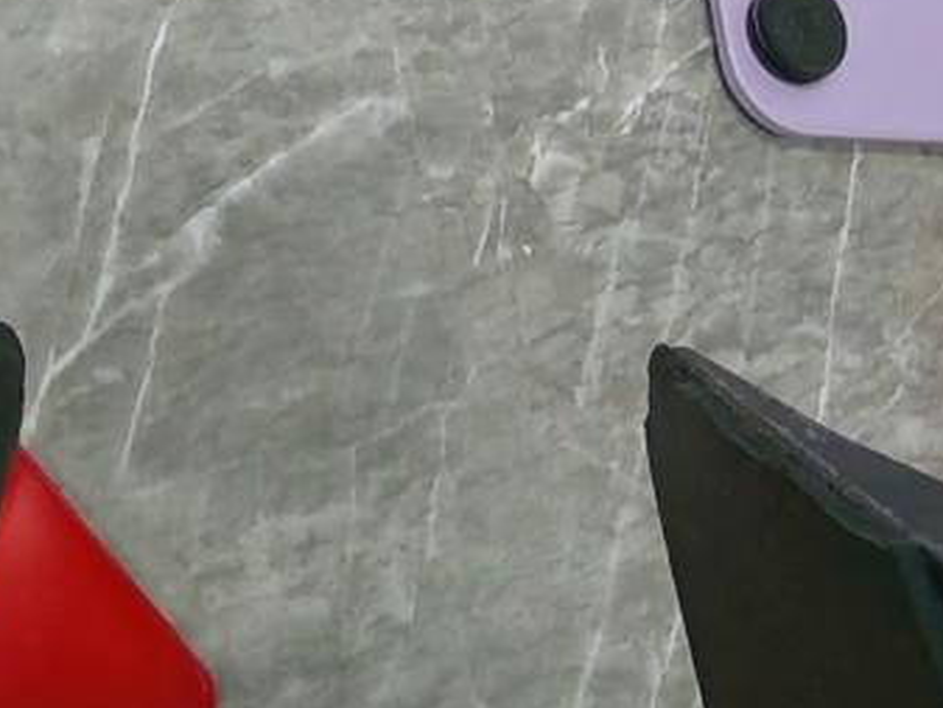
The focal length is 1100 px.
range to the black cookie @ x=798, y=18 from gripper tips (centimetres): 37.5
